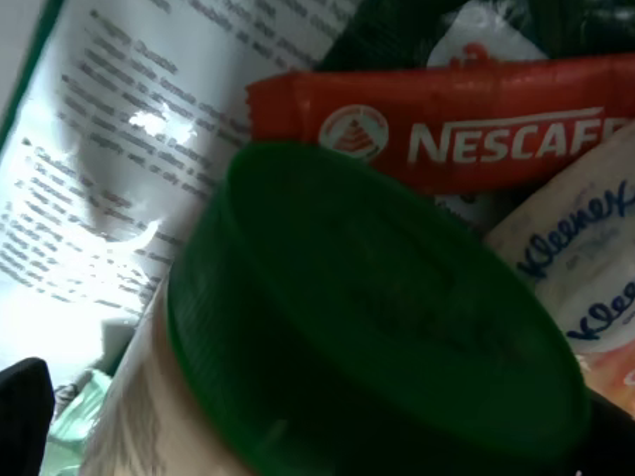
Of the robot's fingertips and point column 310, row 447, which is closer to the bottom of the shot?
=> point column 310, row 447
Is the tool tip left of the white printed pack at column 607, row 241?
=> yes
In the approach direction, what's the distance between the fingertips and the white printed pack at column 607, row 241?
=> approximately 0.007 m
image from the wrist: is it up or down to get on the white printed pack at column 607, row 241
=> up
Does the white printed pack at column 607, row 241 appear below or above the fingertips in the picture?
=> above
